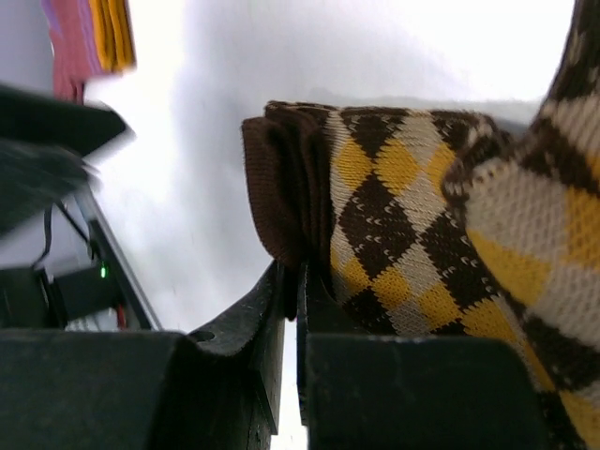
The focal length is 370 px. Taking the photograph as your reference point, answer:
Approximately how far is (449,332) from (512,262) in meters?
0.033

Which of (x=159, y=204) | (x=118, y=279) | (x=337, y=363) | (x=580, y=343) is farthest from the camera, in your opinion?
(x=118, y=279)

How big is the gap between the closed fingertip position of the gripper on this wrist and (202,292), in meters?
0.143

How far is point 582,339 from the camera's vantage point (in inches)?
2.65

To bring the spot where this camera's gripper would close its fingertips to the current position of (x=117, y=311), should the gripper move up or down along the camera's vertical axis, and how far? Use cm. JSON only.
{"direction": "down", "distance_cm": 9.4}

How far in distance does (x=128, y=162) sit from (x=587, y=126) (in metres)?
0.340

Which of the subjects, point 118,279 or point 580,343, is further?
point 118,279

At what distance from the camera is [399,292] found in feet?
0.357

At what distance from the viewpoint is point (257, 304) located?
0.095 m

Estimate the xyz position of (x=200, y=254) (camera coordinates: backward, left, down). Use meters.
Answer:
(-0.255, 0.074, 0.022)

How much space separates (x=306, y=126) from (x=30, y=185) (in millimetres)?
88

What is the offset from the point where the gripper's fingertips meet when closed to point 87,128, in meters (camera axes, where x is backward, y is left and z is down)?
(0.000, 0.085, -0.057)

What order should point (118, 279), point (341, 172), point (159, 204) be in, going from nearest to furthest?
point (341, 172) → point (159, 204) → point (118, 279)

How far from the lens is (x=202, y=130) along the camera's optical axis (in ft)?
0.686

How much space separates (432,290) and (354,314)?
3.1 cm

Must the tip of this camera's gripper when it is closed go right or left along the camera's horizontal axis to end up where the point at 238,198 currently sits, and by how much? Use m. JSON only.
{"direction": "left", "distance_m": 0.031}

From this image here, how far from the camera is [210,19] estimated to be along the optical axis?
17.7cm

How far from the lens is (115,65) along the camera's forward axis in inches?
10.56

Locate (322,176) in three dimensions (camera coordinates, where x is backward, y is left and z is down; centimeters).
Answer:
(-12.1, -0.5, -1.5)

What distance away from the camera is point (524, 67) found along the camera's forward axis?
0.083 m

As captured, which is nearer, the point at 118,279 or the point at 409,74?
the point at 409,74

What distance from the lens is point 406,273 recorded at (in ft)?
0.348

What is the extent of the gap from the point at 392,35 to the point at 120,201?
1.177 ft

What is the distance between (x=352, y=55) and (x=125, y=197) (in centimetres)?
32.0

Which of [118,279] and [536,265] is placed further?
[118,279]

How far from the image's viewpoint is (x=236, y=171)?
191mm

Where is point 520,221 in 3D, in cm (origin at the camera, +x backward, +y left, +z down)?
(-7.2, -4.2, 0.0)
